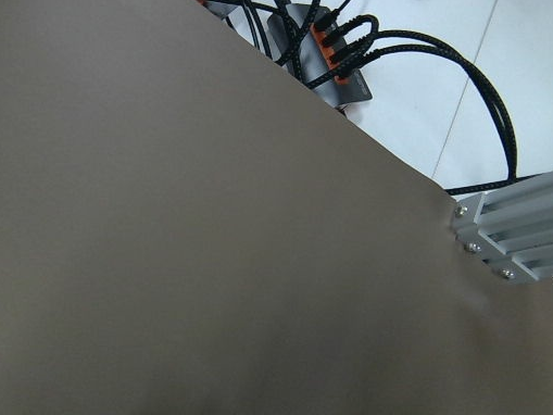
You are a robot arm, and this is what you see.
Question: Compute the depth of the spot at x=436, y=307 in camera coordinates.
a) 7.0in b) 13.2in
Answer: b

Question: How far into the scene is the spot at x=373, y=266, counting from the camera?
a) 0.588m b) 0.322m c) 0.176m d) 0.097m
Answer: b

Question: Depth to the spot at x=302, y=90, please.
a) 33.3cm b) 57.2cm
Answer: a

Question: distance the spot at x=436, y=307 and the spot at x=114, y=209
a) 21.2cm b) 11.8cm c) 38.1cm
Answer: a

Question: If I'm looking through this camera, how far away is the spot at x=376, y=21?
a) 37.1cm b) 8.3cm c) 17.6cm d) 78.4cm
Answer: a

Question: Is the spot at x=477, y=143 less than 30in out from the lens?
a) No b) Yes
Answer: b

